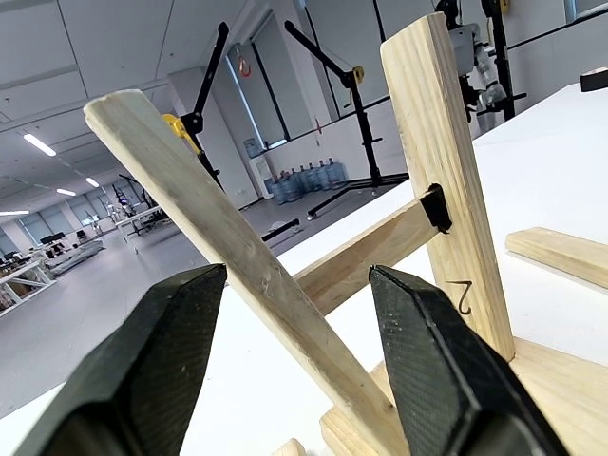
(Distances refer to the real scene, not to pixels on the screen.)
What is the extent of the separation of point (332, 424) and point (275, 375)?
110 mm

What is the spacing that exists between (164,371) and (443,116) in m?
0.17

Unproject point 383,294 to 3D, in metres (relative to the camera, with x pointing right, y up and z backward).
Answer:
(0.025, -0.014, -0.090)

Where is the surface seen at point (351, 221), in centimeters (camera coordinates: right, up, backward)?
(9.7, 5.6, -59.3)

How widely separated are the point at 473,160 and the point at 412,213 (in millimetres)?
47

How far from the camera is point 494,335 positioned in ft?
0.60

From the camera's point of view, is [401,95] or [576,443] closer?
[576,443]

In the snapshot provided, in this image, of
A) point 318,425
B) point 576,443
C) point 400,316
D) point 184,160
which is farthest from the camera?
point 318,425

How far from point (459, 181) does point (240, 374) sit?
272 millimetres

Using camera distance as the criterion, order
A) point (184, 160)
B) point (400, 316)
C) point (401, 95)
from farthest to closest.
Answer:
1. point (401, 95)
2. point (184, 160)
3. point (400, 316)

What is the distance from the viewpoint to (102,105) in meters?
0.09

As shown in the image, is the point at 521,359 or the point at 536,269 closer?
the point at 521,359

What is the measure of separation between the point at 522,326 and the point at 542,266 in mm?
87

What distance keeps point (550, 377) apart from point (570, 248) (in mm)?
163

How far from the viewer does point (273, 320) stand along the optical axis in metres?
0.12

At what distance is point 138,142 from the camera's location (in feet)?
0.31

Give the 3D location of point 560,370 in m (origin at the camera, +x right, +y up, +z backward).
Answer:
(0.149, -0.071, -0.166)

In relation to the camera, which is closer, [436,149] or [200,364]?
[200,364]

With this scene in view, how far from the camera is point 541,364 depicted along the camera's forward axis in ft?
0.57

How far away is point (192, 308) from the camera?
2.95 inches

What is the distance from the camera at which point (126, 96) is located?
0.09m

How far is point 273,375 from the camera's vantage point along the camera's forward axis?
288 mm

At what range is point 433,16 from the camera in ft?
0.49
